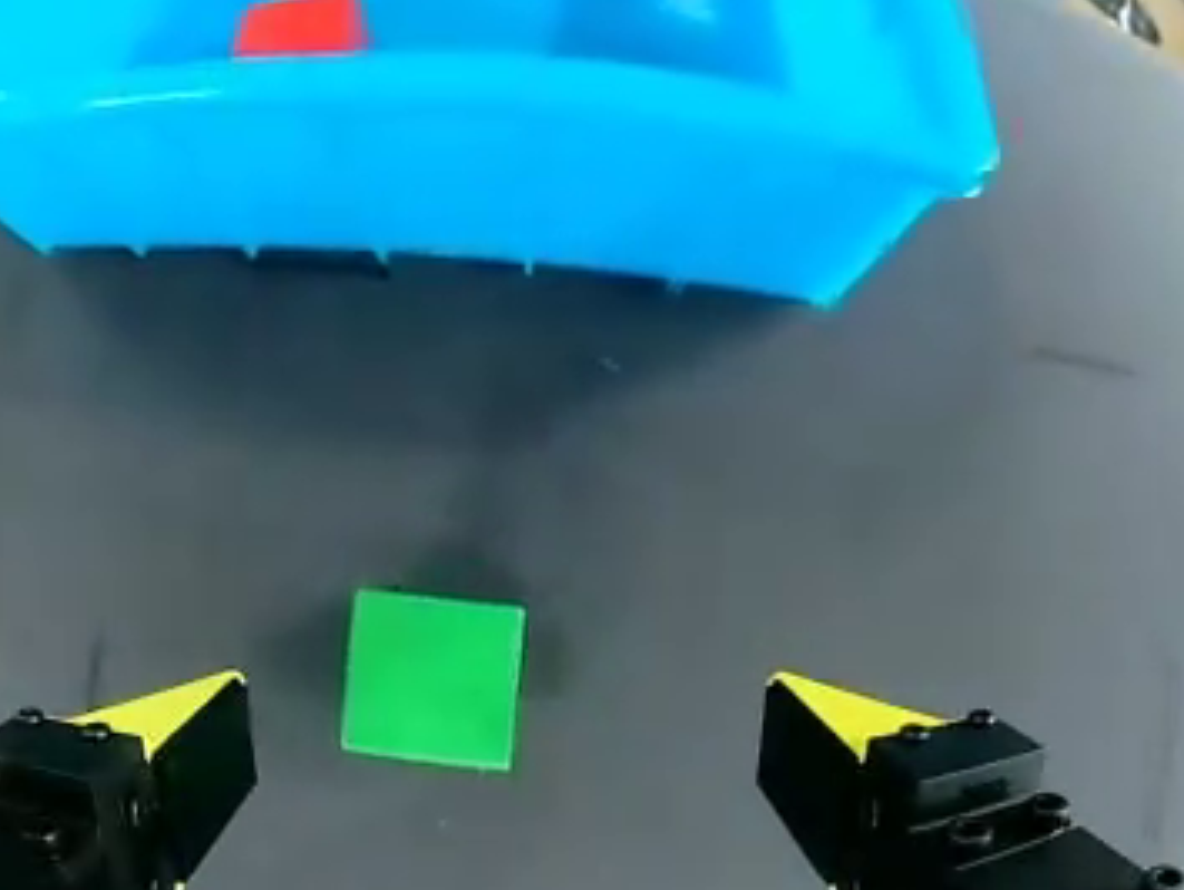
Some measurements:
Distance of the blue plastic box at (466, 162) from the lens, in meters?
About 0.12 m.
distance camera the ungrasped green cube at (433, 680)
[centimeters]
12 cm.
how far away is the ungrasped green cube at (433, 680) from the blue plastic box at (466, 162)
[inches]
Around 4 in.
